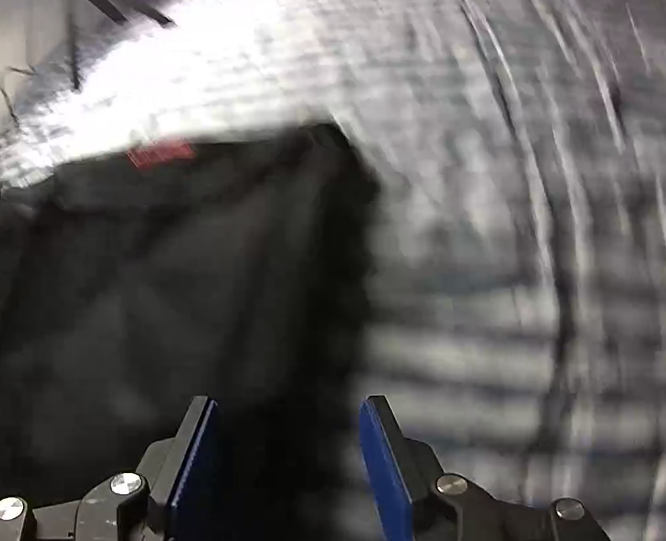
In this image, which is closer: the point at <477, 102> or the point at <587, 272>?
point at <587, 272>

Which one's further back, the point at <272, 43> or the point at <593, 230>?
point at <272, 43>

i need the depth for the point at <590, 534>
Answer in cm. Just the number.
5.3

the depth at the point at <33, 363>? Answer in cm. Just the number.
17.8

Could you check if the point at <1, 330> is closer to the camera than 10cm? Return a boolean.
False

Kindly provide the distance between the point at <1, 330> and the point at <477, 102>. Answer in cm. Just the number.
31.8

Distance from the point at <590, 534> to the point at <33, 363>? Answer in cm. Just the number.
25.5

